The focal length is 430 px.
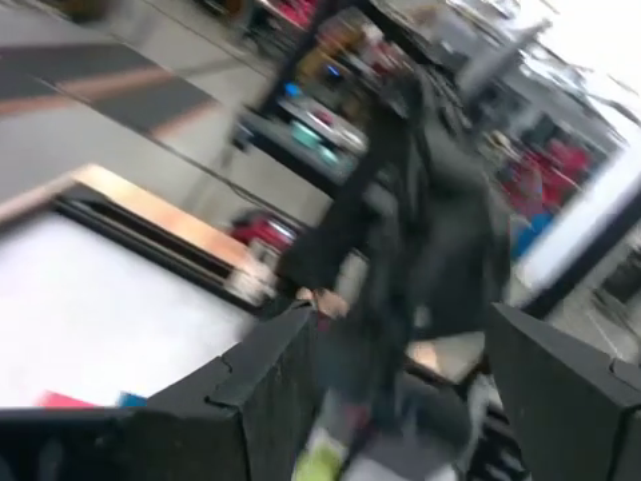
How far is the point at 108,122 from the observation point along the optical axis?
2.71m

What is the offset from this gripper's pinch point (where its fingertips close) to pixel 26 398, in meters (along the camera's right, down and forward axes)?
(-0.309, 0.136, 0.344)

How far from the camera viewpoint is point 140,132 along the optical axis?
9.209 ft

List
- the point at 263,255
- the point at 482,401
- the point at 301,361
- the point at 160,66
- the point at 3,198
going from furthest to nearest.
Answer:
1. the point at 160,66
2. the point at 3,198
3. the point at 263,255
4. the point at 482,401
5. the point at 301,361

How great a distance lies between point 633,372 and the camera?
65 millimetres

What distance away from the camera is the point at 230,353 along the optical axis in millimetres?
78

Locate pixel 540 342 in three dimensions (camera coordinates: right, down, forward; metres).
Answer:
(0.041, 0.019, 0.076)

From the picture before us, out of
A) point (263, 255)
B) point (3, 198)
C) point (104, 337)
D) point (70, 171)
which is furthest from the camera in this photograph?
point (70, 171)

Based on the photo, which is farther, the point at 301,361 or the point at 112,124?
the point at 112,124

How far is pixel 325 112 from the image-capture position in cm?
138.7

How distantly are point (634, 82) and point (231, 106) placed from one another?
375.8 centimetres

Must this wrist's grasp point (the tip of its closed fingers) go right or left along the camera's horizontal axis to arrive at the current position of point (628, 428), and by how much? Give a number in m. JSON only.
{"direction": "right", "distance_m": 0.019}

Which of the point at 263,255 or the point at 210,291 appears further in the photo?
the point at 263,255

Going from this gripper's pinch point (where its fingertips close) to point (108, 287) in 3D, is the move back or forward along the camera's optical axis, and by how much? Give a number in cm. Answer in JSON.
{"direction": "forward", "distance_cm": 50.3}

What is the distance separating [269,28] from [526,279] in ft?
14.51

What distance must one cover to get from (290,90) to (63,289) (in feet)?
2.33

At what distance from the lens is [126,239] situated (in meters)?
0.69

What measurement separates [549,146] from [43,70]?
4.49 meters

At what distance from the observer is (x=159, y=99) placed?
10.910ft

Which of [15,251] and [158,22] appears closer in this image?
[15,251]

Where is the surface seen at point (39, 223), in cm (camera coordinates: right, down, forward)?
(-39.0, -2.3, 64.2)

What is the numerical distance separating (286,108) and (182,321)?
2.259 feet

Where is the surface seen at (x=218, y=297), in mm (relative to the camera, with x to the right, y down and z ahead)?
(-159, 89, 698)

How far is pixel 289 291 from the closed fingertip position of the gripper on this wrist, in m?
0.61

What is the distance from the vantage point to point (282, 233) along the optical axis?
1779 mm

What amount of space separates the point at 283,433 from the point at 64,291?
23.23 inches

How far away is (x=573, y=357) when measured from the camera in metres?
0.07
